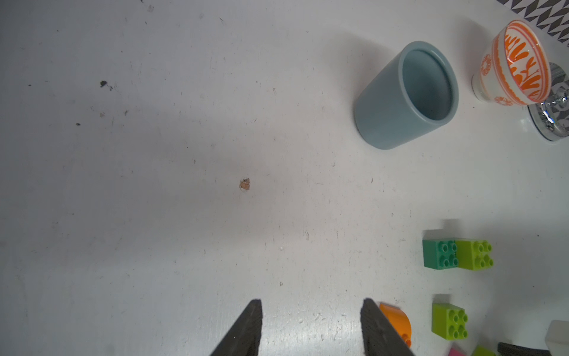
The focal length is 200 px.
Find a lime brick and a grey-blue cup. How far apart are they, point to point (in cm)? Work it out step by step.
Lime brick: at (449, 315), depth ≈ 23.7 cm
Grey-blue cup: at (407, 101), depth ≈ 17.3 cm
Gap in the image plane ≈ 22.7 cm
Depth gap = 23.7 − 17.3 = 6.4 cm
Distance = √(gap in the image plane² + depth gap²) = √(22.7² + 6.4²) = 23.6 cm
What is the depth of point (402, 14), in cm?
29.5
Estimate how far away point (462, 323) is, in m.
0.237
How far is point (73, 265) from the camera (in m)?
0.143
